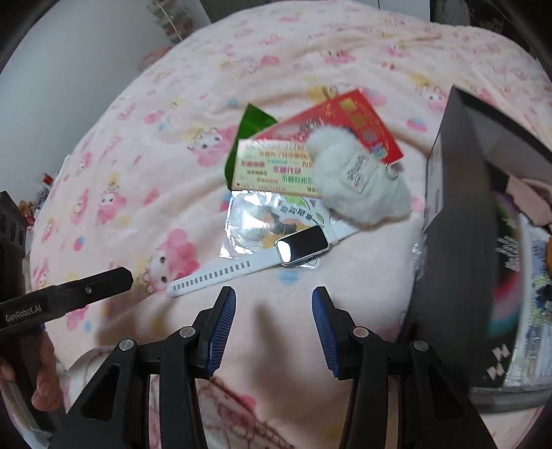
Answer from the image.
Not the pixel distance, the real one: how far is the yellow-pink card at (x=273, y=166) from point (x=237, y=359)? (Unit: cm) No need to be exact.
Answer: Approx. 17 centimeters.
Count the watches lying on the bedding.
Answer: One watch.
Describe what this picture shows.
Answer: A black gripper reaches over a pale pink cartoon-print cloth holding a white-strapped watch, a fluffy whitish object and some colourful packets, with a dark open box of items on the right.
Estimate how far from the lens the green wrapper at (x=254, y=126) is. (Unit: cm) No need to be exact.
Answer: Approx. 21 centimeters.
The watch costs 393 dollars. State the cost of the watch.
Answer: The watch costs 393 dollars.
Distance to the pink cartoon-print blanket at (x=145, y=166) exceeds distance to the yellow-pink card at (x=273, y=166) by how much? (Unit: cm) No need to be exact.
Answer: Approx. 7 centimeters.
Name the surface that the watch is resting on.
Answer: The watch is resting on a soft fabric with a pink cartoon print.
